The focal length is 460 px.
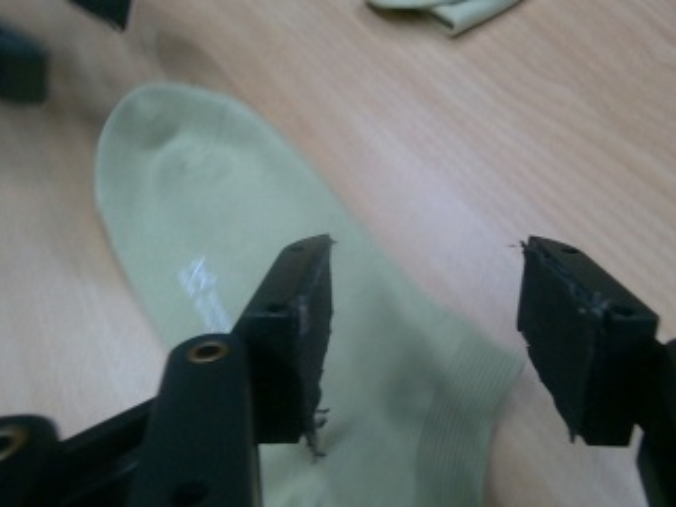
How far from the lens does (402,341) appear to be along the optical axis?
0.15 m

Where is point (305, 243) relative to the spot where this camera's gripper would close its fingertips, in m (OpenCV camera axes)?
(-0.027, -0.009, -0.009)

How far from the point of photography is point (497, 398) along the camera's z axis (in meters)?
0.14

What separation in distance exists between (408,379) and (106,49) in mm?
210

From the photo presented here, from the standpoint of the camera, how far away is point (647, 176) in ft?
0.56

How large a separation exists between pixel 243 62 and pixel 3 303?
13.8 centimetres

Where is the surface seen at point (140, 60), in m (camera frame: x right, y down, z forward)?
(-0.092, -0.091, 0.224)

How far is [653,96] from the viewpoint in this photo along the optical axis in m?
0.19

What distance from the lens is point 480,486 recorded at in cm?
12.6

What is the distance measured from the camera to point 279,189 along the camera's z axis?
0.18m

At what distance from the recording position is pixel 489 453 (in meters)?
0.13

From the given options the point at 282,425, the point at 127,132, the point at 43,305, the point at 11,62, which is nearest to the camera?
the point at 282,425

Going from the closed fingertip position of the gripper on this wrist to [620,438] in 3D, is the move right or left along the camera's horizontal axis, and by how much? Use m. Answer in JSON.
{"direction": "right", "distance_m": 0.027}

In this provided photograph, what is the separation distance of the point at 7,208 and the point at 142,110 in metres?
0.06

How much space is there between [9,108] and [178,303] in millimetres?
132

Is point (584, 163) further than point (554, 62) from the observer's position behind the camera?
No

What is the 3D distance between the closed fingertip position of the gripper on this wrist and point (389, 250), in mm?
55

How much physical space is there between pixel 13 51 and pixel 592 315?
0.16m

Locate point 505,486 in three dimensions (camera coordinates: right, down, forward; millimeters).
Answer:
(48, 67, 126)

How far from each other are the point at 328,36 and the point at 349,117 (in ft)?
0.17

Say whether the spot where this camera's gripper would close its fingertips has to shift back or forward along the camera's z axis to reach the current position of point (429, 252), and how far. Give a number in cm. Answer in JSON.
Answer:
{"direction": "forward", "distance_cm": 5.3}

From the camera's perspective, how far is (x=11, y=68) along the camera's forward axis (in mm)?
141

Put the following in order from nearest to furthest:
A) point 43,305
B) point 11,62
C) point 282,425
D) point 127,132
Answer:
point 282,425
point 11,62
point 43,305
point 127,132

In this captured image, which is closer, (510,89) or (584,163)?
(584,163)

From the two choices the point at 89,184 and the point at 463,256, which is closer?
the point at 463,256

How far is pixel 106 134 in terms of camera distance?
0.605ft

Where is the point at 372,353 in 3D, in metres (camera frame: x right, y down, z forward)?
(0.012, 0.032, 0.148)
